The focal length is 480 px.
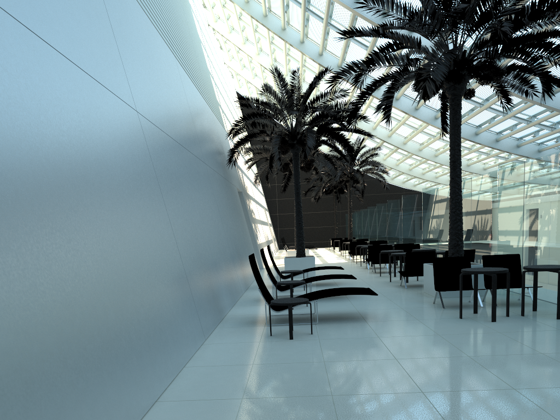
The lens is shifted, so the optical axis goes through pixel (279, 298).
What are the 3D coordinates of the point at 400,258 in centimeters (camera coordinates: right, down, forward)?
(337, -111, 1332)

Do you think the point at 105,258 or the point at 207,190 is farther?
the point at 207,190

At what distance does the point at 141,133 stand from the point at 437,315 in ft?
17.6

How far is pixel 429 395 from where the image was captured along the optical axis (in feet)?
13.9

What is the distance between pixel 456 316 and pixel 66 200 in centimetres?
618

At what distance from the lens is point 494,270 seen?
7153 millimetres

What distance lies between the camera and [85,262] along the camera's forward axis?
3.72 m

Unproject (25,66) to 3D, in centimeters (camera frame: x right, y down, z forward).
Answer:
(-192, -175, 361)

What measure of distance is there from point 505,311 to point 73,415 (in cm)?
717

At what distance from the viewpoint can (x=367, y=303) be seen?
9590 millimetres

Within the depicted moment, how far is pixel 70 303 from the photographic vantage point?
3.33 meters

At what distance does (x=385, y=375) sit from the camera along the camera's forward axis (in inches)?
192

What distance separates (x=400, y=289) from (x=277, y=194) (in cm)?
2991

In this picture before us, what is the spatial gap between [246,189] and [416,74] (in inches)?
529

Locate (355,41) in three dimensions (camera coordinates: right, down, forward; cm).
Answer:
(283, -959, 1781)

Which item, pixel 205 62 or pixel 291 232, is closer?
pixel 205 62

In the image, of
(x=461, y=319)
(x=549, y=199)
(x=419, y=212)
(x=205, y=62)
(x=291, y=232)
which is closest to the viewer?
(x=461, y=319)

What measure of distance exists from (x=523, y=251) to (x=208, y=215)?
644 cm

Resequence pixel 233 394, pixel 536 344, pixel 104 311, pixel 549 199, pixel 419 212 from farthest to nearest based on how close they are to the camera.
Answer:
1. pixel 419 212
2. pixel 549 199
3. pixel 536 344
4. pixel 233 394
5. pixel 104 311

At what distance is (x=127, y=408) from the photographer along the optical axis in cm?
379

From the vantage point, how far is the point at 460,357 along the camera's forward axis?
538 centimetres

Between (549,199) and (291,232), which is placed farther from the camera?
(291,232)

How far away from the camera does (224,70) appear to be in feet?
99.3
